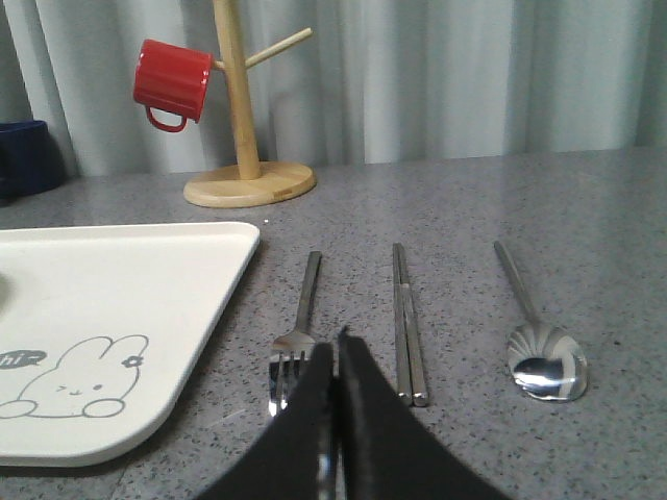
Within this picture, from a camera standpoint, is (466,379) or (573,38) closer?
(466,379)

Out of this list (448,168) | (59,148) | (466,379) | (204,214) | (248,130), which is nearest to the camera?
(466,379)

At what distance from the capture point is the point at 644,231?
0.41m

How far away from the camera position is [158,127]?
1.794 ft

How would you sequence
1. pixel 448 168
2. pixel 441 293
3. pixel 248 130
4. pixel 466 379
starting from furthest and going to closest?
pixel 448 168, pixel 248 130, pixel 441 293, pixel 466 379

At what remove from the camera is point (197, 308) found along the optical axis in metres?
0.34

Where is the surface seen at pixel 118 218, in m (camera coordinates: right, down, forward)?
(-0.214, -0.020, 0.521)

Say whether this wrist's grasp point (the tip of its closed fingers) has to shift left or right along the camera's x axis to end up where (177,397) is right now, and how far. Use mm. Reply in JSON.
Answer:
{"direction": "left", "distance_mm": 75}

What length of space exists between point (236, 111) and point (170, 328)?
0.976ft

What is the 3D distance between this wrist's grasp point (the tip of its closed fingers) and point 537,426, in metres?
0.15

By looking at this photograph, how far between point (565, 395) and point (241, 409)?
0.15m

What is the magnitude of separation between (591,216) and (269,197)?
0.987 ft

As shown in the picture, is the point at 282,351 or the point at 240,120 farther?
the point at 240,120

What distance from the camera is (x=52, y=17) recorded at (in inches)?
24.59

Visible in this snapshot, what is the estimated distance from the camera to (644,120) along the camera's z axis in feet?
2.06

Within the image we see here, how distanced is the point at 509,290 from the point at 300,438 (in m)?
0.29

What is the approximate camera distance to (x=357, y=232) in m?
0.45

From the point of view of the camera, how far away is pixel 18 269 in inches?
16.29

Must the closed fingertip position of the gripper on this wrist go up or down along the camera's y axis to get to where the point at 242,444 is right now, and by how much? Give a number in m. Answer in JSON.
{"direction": "down", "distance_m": 0.060}

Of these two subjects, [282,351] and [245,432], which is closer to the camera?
[245,432]

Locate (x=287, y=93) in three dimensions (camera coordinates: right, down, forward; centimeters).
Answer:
(-5.3, -17.8, 63.1)

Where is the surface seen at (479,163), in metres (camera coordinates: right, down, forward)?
(0.181, -0.090, 0.621)

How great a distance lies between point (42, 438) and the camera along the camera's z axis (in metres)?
0.24

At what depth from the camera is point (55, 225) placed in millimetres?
512

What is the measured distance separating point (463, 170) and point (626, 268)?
0.876ft

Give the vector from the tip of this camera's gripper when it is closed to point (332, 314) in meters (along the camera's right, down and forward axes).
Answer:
(-0.001, 0.016, 0.208)

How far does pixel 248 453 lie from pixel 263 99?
609mm
